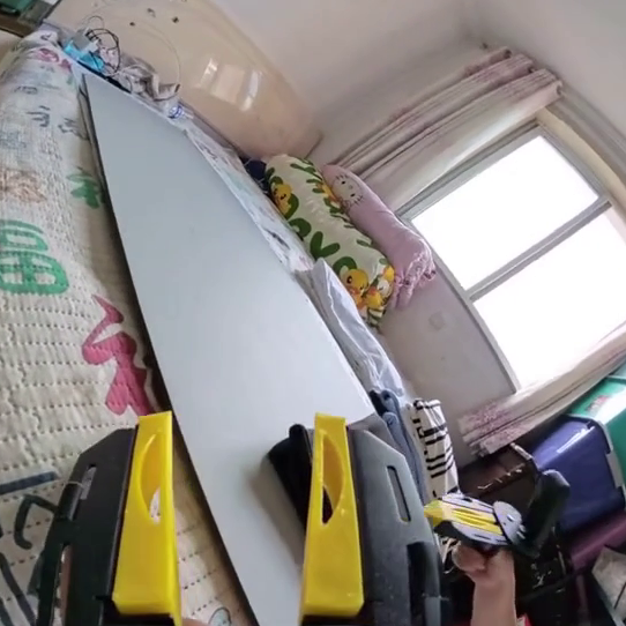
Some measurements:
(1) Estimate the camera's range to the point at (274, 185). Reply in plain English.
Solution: It's roughly 192.7 centimeters from the lens.
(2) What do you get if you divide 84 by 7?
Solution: 12
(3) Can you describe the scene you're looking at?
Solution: I'm looking at a bedroom from a tilted angle, with a long grey board lying on a bed covered by a quilt with colourful characters. Patterned pillows and some clothes lie along the far side of the bed, near a bright window. Yellow and black gripper jaws are in the foreground, and a hand is holding another yellow and black device on the right.
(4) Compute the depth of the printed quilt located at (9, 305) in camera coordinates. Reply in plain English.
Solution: About 15.0 centimeters.
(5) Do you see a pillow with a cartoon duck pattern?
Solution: Yes, there is a pillow with yellow cartoon ducks on it.
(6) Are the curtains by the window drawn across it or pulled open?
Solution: The curtains are pulled open.
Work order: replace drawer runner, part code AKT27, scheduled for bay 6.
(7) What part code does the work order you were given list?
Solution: AKT27
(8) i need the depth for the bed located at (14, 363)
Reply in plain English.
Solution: It's about 12.8 centimeters away.
